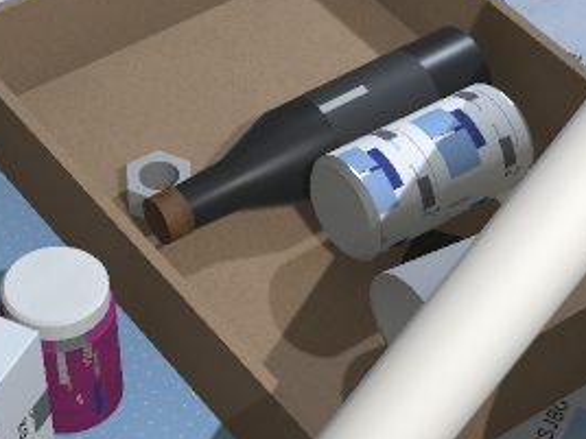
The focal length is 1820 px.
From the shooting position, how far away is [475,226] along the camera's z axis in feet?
3.626

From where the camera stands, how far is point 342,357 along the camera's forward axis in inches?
40.63

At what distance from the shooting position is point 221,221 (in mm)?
1105

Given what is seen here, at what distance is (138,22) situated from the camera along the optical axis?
1210 mm

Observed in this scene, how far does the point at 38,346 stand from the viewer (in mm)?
776

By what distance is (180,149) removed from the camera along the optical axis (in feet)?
3.770

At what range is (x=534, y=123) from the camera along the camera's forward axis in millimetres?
1156
